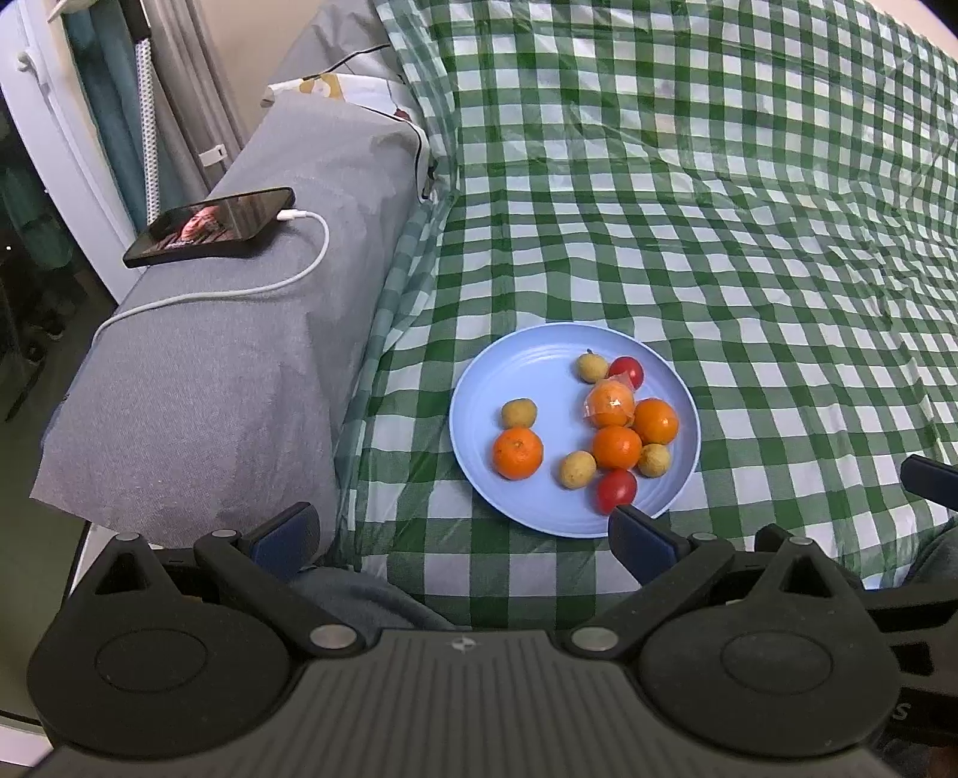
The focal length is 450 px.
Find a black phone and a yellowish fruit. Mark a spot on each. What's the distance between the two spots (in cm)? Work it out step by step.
Black phone: at (227, 225), depth ≈ 28.4 cm
Yellowish fruit: at (576, 471), depth ≈ 30.7 cm
Offset across the image ≈ 31.8 cm
Depth offset = 30.7 - 28.4 = 2.3 cm
Distance = √(offset across the image² + depth offset²) = √(31.8² + 2.3²) = 31.9 cm
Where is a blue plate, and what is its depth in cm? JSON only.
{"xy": [530, 363], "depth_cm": 38.7}
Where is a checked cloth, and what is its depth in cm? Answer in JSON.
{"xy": [723, 182], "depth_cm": 53.9}
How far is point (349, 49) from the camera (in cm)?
48.6
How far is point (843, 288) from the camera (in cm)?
42.2
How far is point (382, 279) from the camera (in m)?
0.422
